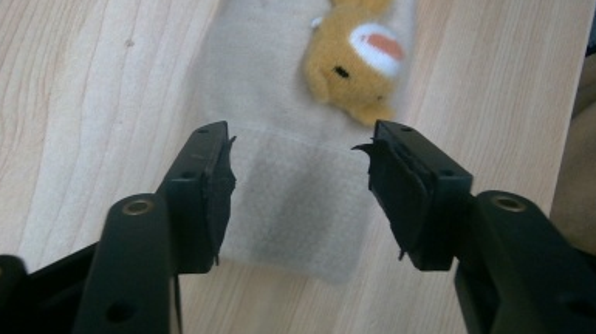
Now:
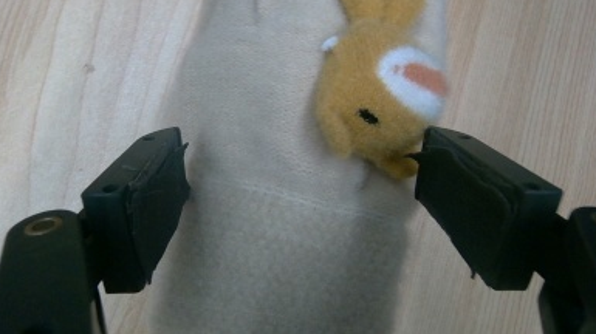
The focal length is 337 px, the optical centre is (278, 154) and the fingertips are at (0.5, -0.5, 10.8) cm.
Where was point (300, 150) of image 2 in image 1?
[292, 98]
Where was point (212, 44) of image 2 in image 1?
[230, 21]
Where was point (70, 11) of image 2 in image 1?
out of view
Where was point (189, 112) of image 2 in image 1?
[209, 72]
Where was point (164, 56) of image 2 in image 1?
[190, 36]
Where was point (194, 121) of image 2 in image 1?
[213, 79]
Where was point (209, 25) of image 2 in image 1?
[228, 8]
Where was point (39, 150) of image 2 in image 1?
[88, 106]
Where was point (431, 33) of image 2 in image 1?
[401, 20]
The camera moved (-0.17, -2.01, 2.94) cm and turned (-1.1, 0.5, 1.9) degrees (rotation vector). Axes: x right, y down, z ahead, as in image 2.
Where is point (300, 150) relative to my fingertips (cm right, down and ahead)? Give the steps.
Same point in image 1: (292, 98)
Lens distortion: small
Without the rotation = (292, 98) rotated by (1.1, -0.5, -1.9) degrees = (287, 91)
Disparity in y = 91 − 150 = -59 px
Pixels from centre = 91 − 154 = -63 px
Depth = (focal length × move down − pixels from centre × move ahead) / disparity = (337 × (-2.01) − (-63) × 2.94) / (-59) = (-677.37 − (-185.22)) / (-59) = -492.15 / (-59) = 8.3 cm
Right of the camera = (x − centre x) × depth / focal length = (300 − 278) × 8.3 / 337 = 0.5 cm
Down from the camera = (y − centre y) × depth / focal length = (150 − 154) × 8.3 / 337 = -0.1 cm
From the fingertips = (right, down, depth) − fingertips = (0.5, -0.1, 8.3) − (0.5, -0.5, 10.8) = (0.0, 0.4, -2.5) cm
Would closing now pinch that exact spot? yes
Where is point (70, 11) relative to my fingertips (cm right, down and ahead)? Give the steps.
Same point in image 1: out of view, so can't triangulate
Depth ≈ 13.8 cm
Right of the camera = (x − centre x) × depth / focal length = (70 − 278) × 13.8 / 337 = -8.5 cm
Down from the camera = (y − centre y) × depth / focal length = (11 − 154) × 13.8 / 337 = -5.9 cm
From the fingertips = (right, down, depth) − fingertips = (-8.5, -5.9, 13.8) − (0.5, -0.5, 10.8) = (-9.0, -5.4, 3.0) cm
Would closing now pinch that exact spot? no
